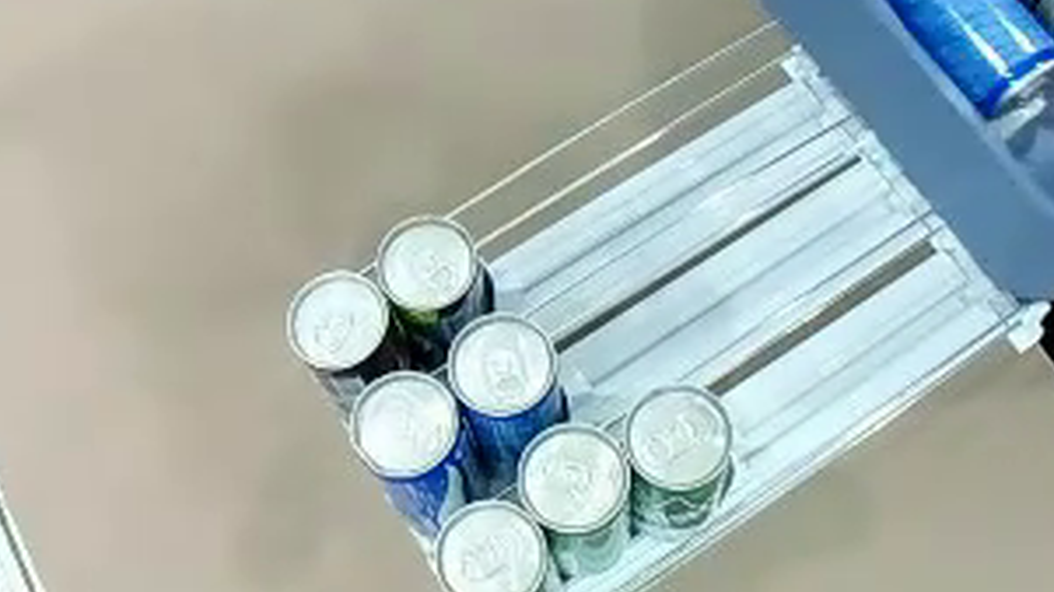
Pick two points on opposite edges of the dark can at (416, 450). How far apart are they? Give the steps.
Physical size ≈ 4.6 cm
Endpoints: (379, 476), (459, 421)
Size in pixels = √((459 − 379)² + (476 − 421)²) = 97 px
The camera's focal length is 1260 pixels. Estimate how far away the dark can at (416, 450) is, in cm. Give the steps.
Distance = focal length × physical size ÷ size in pixels = 1260 × 4.6 ÷ 97 = 59.8 cm
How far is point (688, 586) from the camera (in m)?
0.695
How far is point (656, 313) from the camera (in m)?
0.748
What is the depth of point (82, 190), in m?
0.767
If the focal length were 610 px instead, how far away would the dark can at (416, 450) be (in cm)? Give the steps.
Distance = focal length × physical size ÷ size in pixels = 610 × 4.6 ÷ 97 = 28.9 cm
